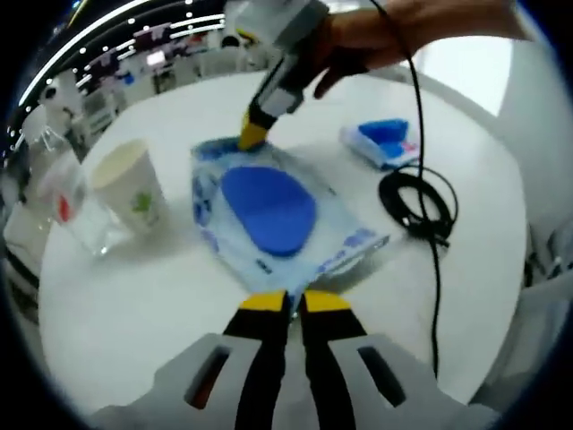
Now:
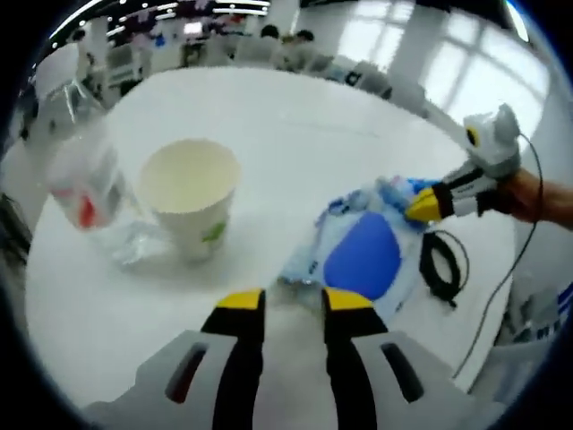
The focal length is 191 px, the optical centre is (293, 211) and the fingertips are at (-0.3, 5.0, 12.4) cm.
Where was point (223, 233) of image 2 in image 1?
[153, 206]
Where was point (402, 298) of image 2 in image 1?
[357, 249]
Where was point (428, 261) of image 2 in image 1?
[396, 202]
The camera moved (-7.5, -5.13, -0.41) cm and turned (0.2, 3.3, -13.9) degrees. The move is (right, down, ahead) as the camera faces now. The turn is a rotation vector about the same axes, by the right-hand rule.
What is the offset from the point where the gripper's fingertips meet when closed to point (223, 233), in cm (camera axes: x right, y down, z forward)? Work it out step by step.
Same point in image 1: (153, 206)
Lens distortion: too large to triangulate
Estimated depth ~ 13.2 cm
Right of the camera ~ -5.1 cm
Down from the camera ~ 1.6 cm
From the fingertips = (right, down, depth) - fingertips = (-5.1, 1.6, 13.2) - (-0.3, 5.0, 12.4) = (-4.8, -3.4, 0.8) cm
Is that point where the fingertips would close? no
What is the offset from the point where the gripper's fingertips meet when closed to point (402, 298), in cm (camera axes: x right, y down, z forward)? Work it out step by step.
Same point in image 1: (357, 249)
Lens distortion: too large to triangulate
Estimated depth ~ 15.9 cm
Right of the camera ~ 11.4 cm
Down from the camera ~ 9.1 cm
From the fingertips = (right, down, depth) - fingertips = (11.4, 9.1, 15.9) - (-0.3, 5.0, 12.4) = (11.7, 4.1, 3.5) cm
Is that point where the fingertips would close? no
